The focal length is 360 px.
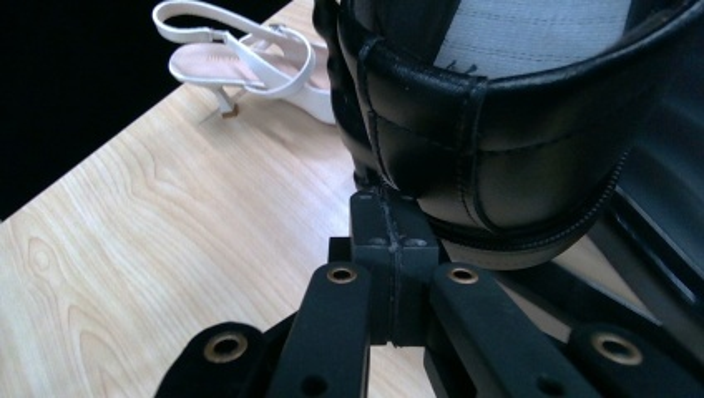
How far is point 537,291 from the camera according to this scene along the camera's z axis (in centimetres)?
22.4

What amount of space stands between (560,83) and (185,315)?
0.934ft

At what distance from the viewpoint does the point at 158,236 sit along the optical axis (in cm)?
31.0

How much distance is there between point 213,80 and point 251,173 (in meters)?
0.09

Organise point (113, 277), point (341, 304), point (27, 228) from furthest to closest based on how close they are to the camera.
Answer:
1. point (27, 228)
2. point (113, 277)
3. point (341, 304)

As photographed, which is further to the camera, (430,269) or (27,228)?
(27,228)

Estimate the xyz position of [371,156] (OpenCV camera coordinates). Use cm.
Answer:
(1.0, -2.1, 18.2)

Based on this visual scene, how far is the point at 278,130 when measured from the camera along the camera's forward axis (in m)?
0.35

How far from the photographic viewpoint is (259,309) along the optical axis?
0.26 metres

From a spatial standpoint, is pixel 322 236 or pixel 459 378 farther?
pixel 322 236

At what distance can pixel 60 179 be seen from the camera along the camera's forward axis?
14.44 inches

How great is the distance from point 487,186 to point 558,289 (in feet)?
0.59

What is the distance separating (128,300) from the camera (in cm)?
28.5

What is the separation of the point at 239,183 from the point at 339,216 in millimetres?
101

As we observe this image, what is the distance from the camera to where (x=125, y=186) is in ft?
1.14

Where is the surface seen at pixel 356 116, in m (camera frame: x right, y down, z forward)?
(0.003, -0.042, 0.188)

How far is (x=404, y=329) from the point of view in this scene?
0.269 feet
